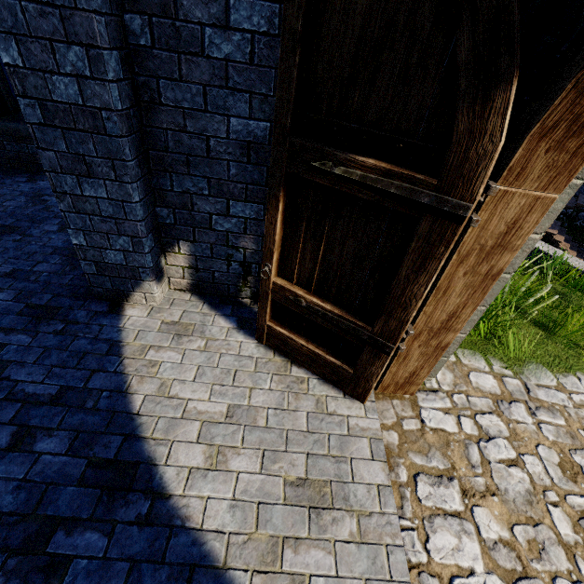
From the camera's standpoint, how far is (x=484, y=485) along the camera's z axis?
8.42 ft

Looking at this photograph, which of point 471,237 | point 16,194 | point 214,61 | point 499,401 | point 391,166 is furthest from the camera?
point 16,194

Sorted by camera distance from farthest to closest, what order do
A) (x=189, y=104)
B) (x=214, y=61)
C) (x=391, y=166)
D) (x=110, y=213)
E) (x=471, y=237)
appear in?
1. (x=110, y=213)
2. (x=189, y=104)
3. (x=214, y=61)
4. (x=471, y=237)
5. (x=391, y=166)

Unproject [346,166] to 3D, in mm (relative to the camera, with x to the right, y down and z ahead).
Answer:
(344, -791, 1868)

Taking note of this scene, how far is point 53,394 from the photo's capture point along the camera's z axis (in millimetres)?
2627

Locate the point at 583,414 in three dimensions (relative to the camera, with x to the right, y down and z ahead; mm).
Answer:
(3180, 1340, 3283)

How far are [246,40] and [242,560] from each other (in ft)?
12.0

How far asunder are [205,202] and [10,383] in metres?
2.40

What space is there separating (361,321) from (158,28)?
271 cm

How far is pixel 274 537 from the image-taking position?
209cm

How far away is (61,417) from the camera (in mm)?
2493

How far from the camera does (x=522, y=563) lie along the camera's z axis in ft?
7.18

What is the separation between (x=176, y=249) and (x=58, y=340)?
1.50 metres

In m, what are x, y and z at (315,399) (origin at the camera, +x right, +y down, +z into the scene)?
(0.23, 1.05, 2.94)

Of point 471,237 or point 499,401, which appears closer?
point 471,237

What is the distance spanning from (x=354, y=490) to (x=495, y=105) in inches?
105

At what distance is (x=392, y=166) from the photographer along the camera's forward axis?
1.75 meters

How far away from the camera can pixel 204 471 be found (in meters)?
2.34

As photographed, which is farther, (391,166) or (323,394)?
(323,394)

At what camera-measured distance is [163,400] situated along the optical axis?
2719 mm

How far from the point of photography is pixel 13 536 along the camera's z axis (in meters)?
1.91

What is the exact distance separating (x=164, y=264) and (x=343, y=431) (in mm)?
2712

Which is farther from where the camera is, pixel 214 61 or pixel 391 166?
pixel 214 61
